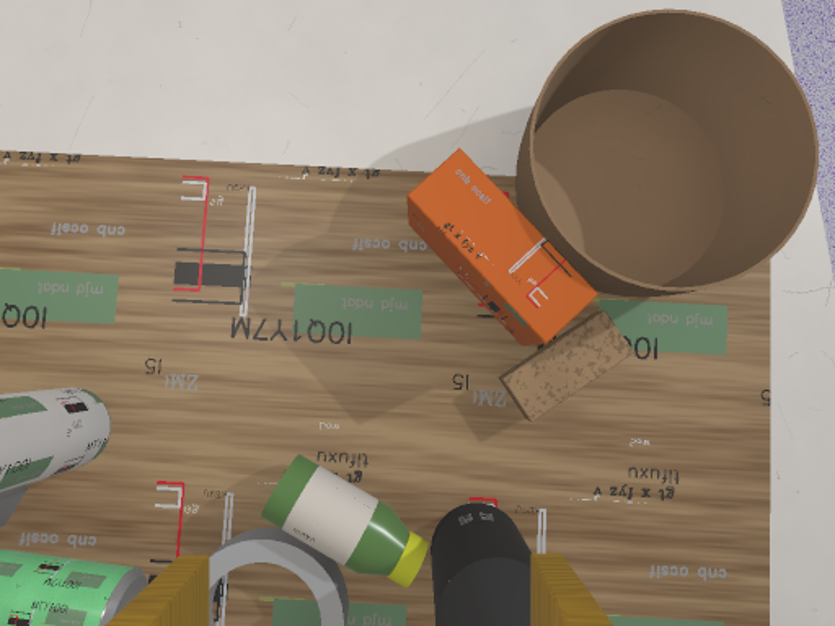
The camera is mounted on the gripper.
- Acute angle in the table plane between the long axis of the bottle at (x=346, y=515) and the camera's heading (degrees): 62
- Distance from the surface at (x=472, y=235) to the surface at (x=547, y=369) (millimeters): 105
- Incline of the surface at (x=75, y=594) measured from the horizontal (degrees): 44
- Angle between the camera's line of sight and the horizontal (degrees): 86
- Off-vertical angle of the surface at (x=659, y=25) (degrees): 0
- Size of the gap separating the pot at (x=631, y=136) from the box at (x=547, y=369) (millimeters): 11
